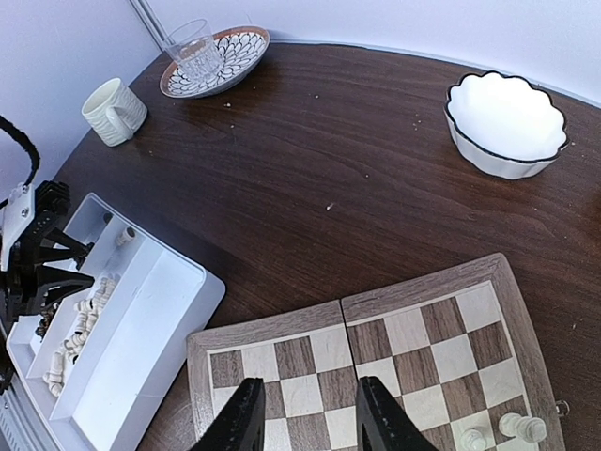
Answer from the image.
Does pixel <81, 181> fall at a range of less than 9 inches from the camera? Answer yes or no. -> No
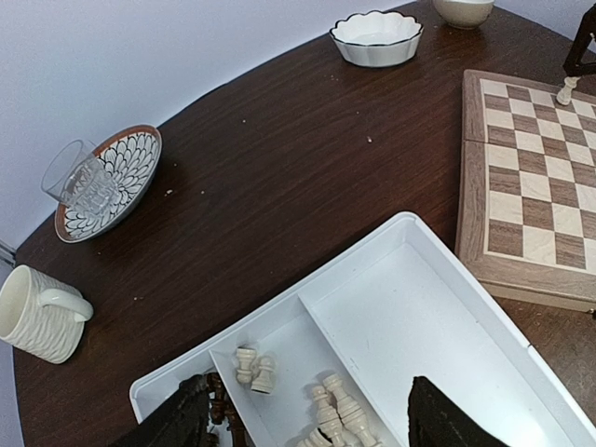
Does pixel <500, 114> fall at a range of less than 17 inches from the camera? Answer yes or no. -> Yes
